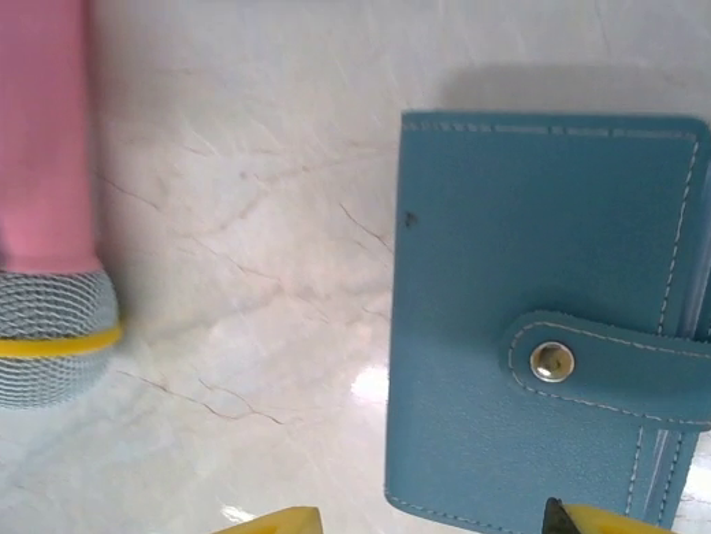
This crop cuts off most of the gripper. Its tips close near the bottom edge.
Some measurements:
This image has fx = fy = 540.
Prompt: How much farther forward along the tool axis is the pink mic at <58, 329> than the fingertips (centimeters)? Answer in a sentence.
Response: Depth-wise, along the approach, the pink mic at <58, 329> lies in front of the fingers by 8.0 centimeters.

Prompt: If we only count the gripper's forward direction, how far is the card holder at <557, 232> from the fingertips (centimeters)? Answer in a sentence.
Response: Only counting the approach direction, the card holder at <557, 232> is forward of the fingertip plane by 4.6 centimeters.

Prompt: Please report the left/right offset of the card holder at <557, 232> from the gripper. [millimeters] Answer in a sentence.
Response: With respect to the gripper tips, the lateral displacement of the card holder at <557, 232> is 26 millimeters to the right.

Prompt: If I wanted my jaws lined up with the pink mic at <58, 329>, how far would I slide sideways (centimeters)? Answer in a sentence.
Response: To be in line with the pink mic at <58, 329>, the fingertips should slide 11.6 centimeters to the left.

